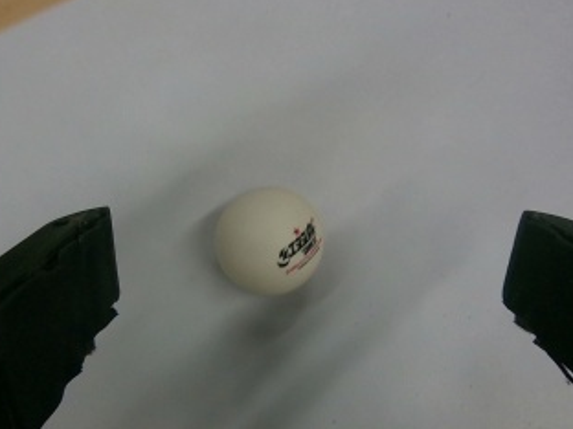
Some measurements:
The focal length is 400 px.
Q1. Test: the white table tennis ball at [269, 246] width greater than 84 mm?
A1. No

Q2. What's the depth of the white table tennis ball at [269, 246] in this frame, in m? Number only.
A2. 0.130

